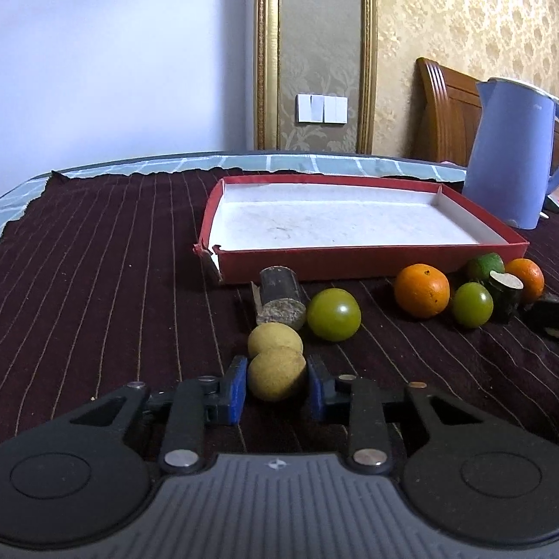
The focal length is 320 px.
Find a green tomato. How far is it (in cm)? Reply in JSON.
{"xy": [333, 315], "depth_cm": 19.1}
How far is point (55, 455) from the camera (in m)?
0.051
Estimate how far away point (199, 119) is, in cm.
88.5
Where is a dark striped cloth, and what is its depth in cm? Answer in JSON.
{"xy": [91, 296], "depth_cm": 23.6}
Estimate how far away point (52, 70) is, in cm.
62.7
